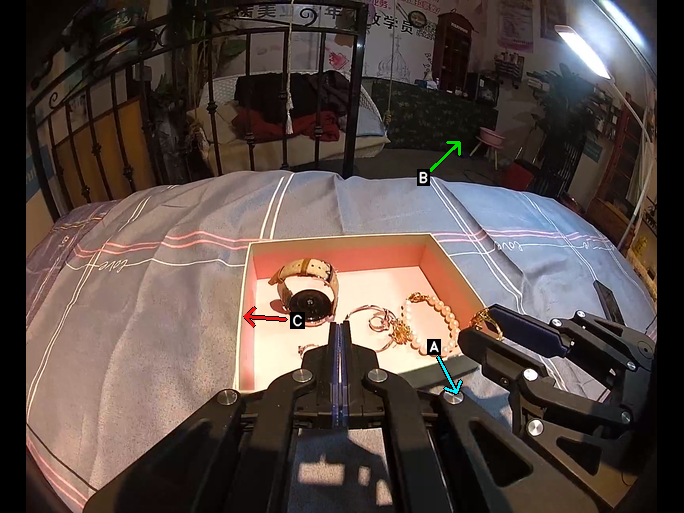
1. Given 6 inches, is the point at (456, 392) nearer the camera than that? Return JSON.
{"estimate": true}
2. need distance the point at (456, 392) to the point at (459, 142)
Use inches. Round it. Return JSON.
{"estimate_in": 119}
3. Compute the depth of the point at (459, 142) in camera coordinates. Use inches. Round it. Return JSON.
{"estimate_in": 92}
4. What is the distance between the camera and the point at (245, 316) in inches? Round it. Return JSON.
{"estimate_in": 7}
